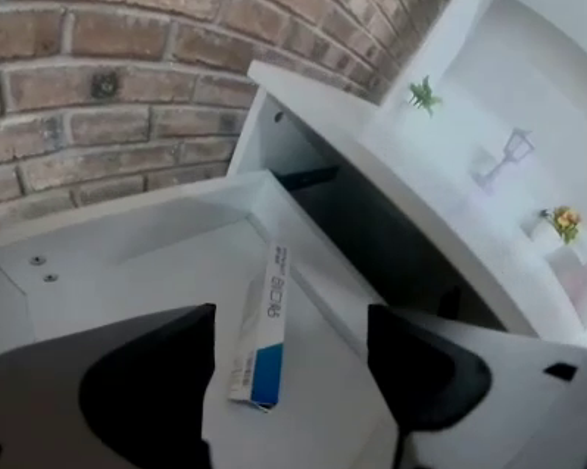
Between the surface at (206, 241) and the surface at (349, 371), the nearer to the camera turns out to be the surface at (349, 371).
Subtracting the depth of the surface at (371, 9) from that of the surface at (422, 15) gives 93 millimetres.
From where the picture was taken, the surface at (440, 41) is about 306 millimetres away.
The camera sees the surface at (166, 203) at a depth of 193 millimetres.
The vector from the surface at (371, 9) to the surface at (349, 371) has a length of 629 millimetres.
